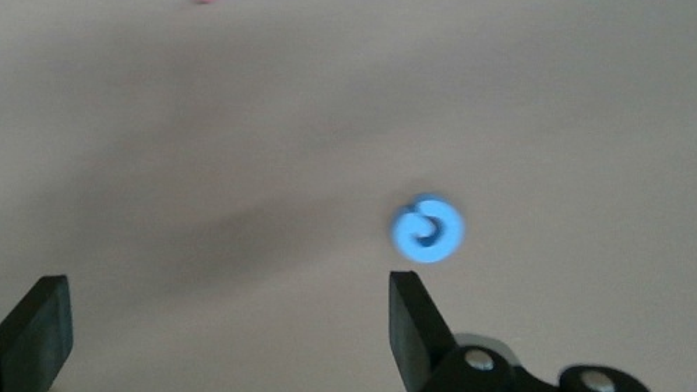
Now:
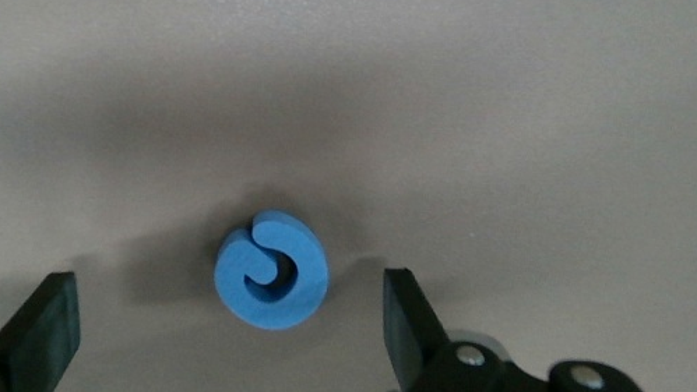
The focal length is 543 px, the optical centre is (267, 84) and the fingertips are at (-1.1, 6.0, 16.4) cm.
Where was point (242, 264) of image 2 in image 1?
[409, 227]
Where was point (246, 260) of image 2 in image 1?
[411, 224]
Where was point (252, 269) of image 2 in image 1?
[415, 229]
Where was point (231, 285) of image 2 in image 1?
[402, 238]
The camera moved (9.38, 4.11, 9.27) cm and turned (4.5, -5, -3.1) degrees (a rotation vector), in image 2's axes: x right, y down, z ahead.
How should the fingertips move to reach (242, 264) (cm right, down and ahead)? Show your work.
Same point in image 1: (409, 227)
Lens distortion: small
Without the rotation = (409, 227) rotated by (-4.5, 5, 3.1) degrees = (456, 288)
Parallax in x = 456 − 242 = 214 px
Pixels from centre = 456 − 267 = 189 px
Depth = (focal length × move right − pixels from centre × move ahead) ÷ parallax = (543 × 9.38 − 189 × 9.27) ÷ 214 = (5093.34 − 1752.03) ÷ 214 = 3341.31 ÷ 214 = 15.6 cm
Right of the camera = (x − centre x) × depth ÷ focal length = (242 − 267) × 15.6 ÷ 543 = -0.7 cm
Down from the camera = (y − centre y) × depth ÷ focal length = (264 − 84) × 15.6 ÷ 543 = 5.2 cm
Offset = (right, down, depth) − fingertips = (-0.7, 5.2, 15.6) − (-1.1, 6.0, 16.4) = (0.4, -0.8, -0.8) cm
Between the fingers? yes
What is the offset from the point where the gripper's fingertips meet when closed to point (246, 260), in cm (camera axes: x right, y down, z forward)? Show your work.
Same point in image 1: (411, 224)
Lens distortion: small
Without the rotation = (411, 224) rotated by (-4.5, 5, 3.1) degrees = (458, 284)
Parallax in x = 458 − 246 = 212 px
Pixels from centre = 458 − 267 = 191 px
Depth = (focal length × move right − pixels from centre × move ahead) ÷ parallax = (543 × 9.38 − 191 × 9.27) ÷ 212 = (5093.34 − 1770.57) ÷ 212 = 3322.77 ÷ 212 = 15.7 cm
Right of the camera = (x − centre x) × depth ÷ focal length = (246 − 267) × 15.7 ÷ 543 = -0.6 cm
Down from the camera = (y − centre y) × depth ÷ focal length = (260 − 84) × 15.7 ÷ 543 = 5.1 cm
Offset = (right, down, depth) − fingertips = (-0.6, 5.1, 15.7) − (-1.1, 6.0, 16.4) = (0.5, -0.9, -0.7) cm
Between the fingers? yes
